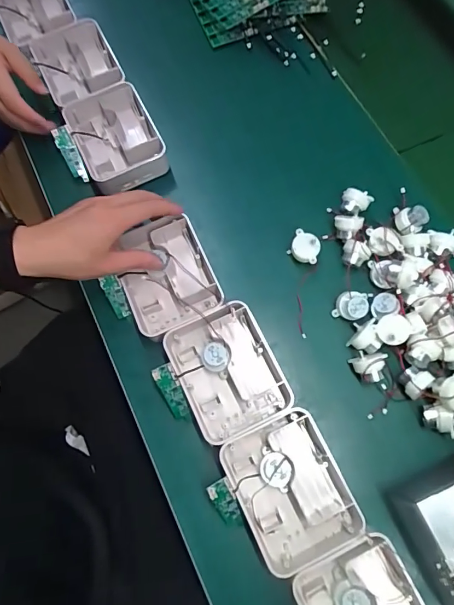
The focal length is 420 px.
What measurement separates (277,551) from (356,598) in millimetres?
79

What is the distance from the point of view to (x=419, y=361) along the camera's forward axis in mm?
431

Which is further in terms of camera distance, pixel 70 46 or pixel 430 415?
pixel 70 46

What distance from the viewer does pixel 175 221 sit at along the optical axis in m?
0.48

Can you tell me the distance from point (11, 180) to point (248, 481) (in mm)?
1043

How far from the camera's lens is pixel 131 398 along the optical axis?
18.39 inches

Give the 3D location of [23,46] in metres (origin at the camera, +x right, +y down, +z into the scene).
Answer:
(-0.281, -0.352, 0.576)

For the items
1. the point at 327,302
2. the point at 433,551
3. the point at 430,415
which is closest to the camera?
the point at 433,551

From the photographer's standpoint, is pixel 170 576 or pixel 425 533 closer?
pixel 425 533

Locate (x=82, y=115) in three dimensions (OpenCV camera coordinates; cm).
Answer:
(-19.1, -24.8, 55.3)

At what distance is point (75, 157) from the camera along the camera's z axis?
1.760 feet

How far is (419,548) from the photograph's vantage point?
0.36m

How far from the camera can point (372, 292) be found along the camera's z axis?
0.47 meters

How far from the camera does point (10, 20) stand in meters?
0.62

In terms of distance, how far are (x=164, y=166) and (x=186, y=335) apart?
22.1 cm

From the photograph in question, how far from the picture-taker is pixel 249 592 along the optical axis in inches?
16.18

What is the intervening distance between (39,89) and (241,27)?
11.68 inches

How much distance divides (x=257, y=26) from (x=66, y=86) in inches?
11.42

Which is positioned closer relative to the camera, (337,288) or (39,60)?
(337,288)

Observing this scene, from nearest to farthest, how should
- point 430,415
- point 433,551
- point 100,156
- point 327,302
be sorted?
1. point 433,551
2. point 430,415
3. point 327,302
4. point 100,156

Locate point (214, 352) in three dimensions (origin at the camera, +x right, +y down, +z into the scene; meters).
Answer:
(-0.014, 0.053, 0.439)

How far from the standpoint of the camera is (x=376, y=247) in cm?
48.5

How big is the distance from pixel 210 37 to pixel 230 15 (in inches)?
1.70
